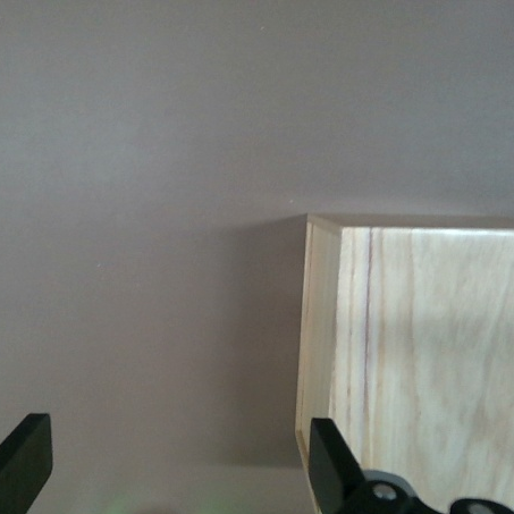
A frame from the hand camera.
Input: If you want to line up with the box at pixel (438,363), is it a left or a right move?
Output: right
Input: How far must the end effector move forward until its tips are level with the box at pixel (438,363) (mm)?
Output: 282
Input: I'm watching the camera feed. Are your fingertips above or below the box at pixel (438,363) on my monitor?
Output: below
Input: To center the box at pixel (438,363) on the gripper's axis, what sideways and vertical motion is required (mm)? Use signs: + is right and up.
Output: (246, -52)
